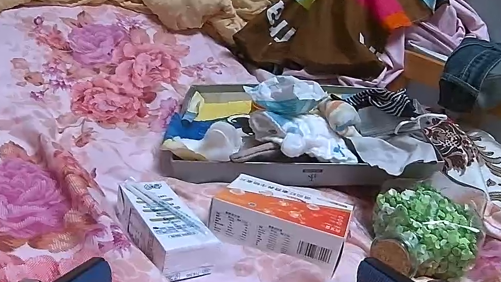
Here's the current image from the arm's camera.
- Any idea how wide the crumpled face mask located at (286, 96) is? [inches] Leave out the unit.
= 2.0
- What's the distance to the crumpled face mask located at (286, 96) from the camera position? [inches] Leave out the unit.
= 18.2
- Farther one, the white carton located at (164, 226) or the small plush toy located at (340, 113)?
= small plush toy
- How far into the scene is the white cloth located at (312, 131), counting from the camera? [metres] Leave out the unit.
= 0.445
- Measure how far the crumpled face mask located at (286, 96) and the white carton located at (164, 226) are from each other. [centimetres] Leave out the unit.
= 23.4
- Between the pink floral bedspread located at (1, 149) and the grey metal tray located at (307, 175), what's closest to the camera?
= pink floral bedspread
